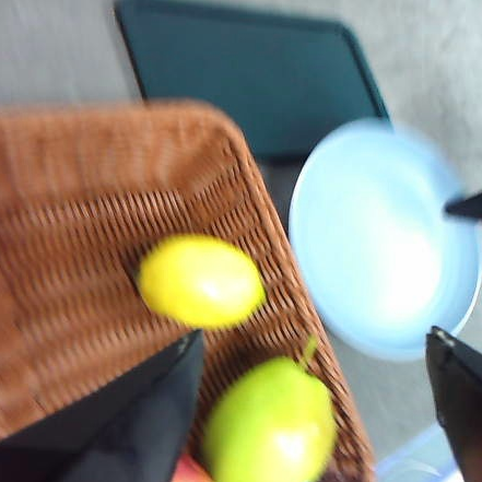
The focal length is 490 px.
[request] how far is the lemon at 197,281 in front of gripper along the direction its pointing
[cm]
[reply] The remaining forward travel before the fingers are even with the lemon at 197,281 is 15.5 centimetres.
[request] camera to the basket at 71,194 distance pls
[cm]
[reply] From the lens, the basket at 71,194 is about 32.8 centimetres away.
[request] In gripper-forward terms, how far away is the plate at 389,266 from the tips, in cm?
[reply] The forward offset of the plate at 389,266 from the gripper's fingertips along the gripper's axis is 32.8 centimetres.
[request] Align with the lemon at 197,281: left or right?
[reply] Aligning the TCP with the lemon at 197,281 requires a shift to the left.
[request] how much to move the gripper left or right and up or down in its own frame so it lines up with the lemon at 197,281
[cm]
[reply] The in-plane displacement from the gripper axis to the lemon at 197,281 amounts to 7.1 centimetres left and 5.3 centimetres down.
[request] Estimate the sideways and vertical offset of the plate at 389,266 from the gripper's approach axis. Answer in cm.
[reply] The sideways and vertical offset from the gripper's axis to the plate at 389,266 is 7.1 centimetres right and 11.6 centimetres down.
